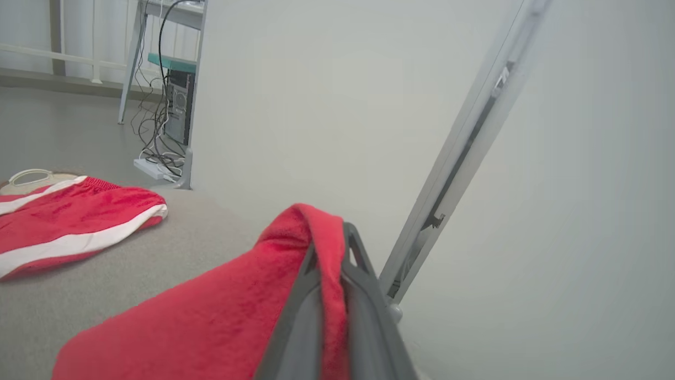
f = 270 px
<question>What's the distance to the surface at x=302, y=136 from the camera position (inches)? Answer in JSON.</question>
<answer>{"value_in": 30}</answer>
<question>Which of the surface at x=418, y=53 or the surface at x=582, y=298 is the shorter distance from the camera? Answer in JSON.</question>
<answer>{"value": "surface at x=582, y=298"}</answer>
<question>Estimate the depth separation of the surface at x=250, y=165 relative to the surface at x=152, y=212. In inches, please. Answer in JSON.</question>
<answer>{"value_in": 20}</answer>
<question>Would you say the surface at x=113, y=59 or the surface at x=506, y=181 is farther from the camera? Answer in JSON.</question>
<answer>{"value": "surface at x=113, y=59"}</answer>
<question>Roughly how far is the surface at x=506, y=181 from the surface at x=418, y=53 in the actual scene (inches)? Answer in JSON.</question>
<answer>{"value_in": 12}</answer>
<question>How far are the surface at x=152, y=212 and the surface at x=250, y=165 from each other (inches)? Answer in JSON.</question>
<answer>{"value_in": 20}</answer>
